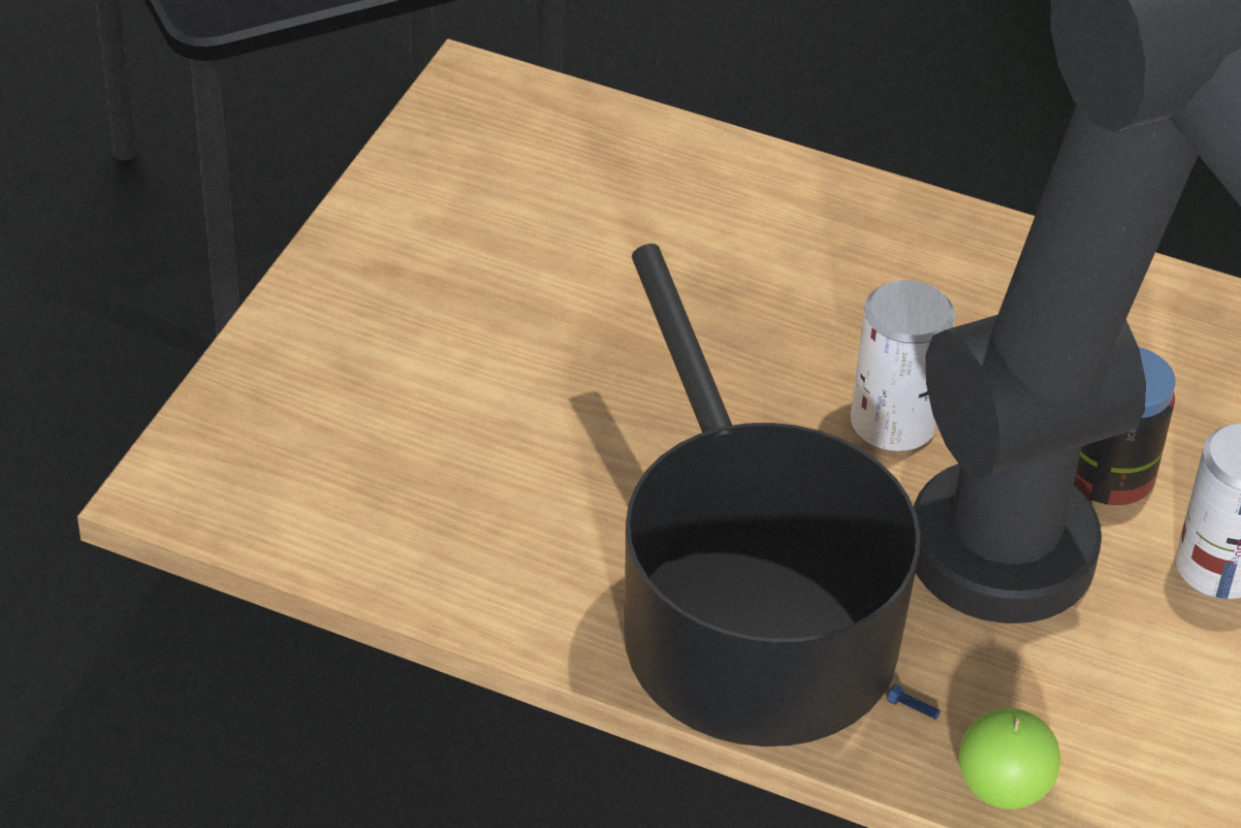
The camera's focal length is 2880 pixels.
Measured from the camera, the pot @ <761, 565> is 7 ft away.
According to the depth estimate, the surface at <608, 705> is 7 ft from the camera.
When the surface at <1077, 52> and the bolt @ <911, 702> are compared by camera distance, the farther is the bolt @ <911, 702>.
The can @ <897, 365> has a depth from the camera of 7 ft.
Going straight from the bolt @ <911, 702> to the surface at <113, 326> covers 5 ft.
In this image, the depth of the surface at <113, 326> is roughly 11 ft.
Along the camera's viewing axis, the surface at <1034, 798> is 6 ft out.
